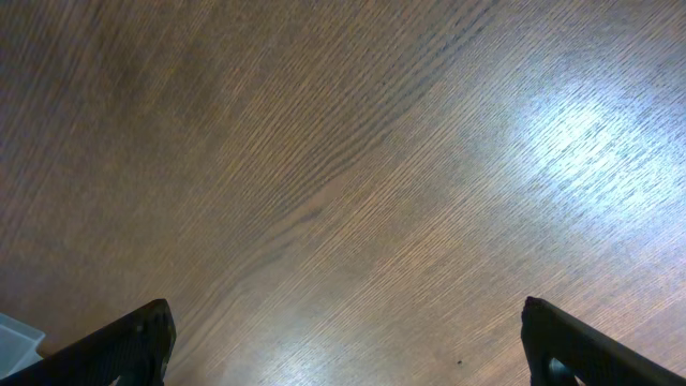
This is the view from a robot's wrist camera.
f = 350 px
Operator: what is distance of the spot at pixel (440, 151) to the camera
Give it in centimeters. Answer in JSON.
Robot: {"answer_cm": 24.1}
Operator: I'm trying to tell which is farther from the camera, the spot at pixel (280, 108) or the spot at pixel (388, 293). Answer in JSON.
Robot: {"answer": "spot at pixel (388, 293)"}
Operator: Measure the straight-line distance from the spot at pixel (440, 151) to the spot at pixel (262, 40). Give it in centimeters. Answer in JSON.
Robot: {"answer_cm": 13.7}
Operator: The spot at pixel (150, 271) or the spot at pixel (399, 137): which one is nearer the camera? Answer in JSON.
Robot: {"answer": "spot at pixel (399, 137)"}
